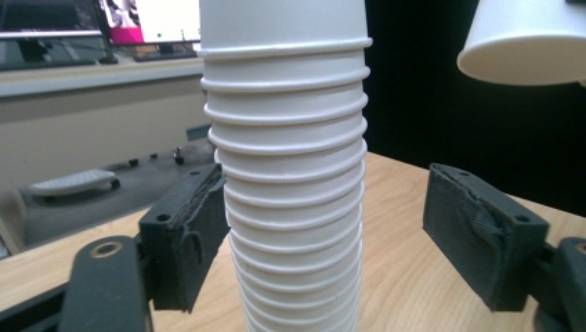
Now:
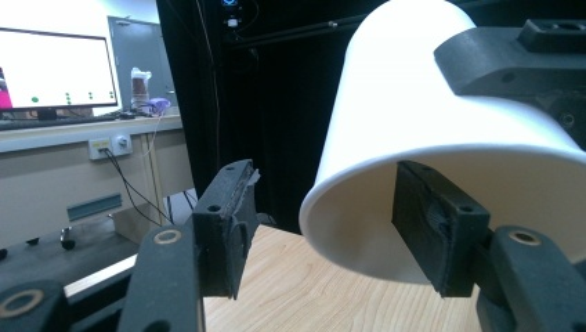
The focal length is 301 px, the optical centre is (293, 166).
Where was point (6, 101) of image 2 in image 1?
[139, 36]
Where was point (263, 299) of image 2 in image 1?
[381, 199]
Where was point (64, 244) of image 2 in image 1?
[176, 159]
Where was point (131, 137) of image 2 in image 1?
hidden
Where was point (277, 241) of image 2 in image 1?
[384, 164]
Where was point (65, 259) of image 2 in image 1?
[177, 171]
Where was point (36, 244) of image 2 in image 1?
[156, 158]
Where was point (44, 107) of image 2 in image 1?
[166, 42]
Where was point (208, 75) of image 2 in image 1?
hidden
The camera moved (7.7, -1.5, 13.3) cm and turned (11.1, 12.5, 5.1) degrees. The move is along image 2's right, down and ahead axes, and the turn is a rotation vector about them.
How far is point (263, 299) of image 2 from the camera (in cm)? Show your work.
Same point in image 1: (381, 199)
Lens distortion: small
Corrected for the turn = (381, 199) rotated by (-11.1, -12.5, -5.1) degrees = (320, 252)
Shift in x = 320 - 263 = 57 px
Pixels from centre = 320 - 293 = 27 px
Depth = (focal length * move right - pixels from centre * move ahead) / shift = (301 * 7.7 - 27 * 13.3) / 57 = (2317.7 - 359.1) / 57 = 1958.6 / 57 = 34.4 cm
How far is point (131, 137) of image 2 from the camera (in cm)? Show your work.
Same point in image 1: hidden, so can't triangulate
Depth ≈ 138.7 cm
